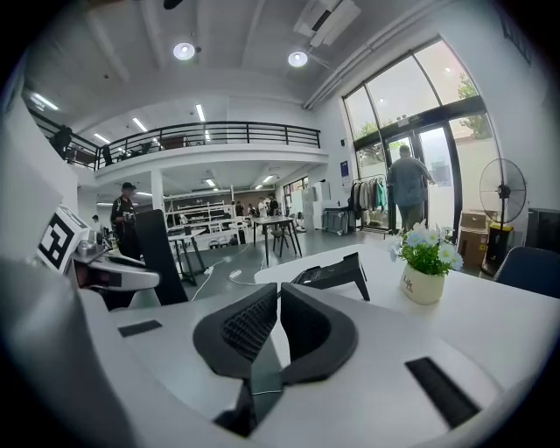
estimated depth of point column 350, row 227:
351 cm
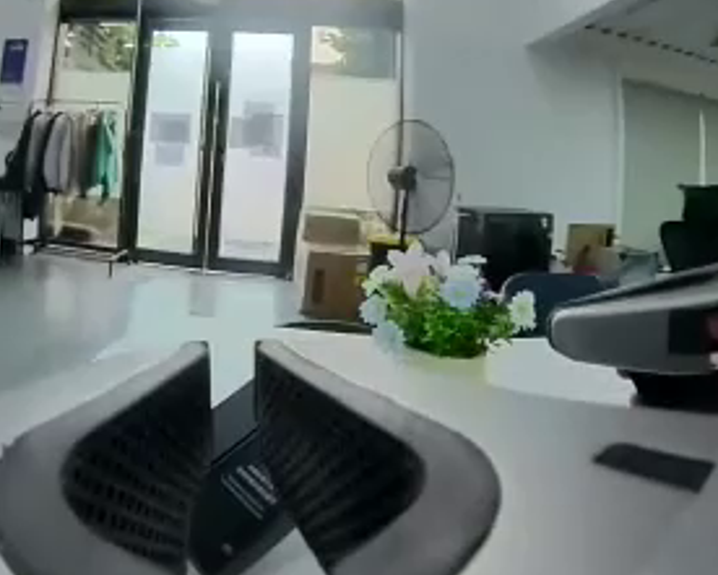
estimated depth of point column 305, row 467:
10 cm
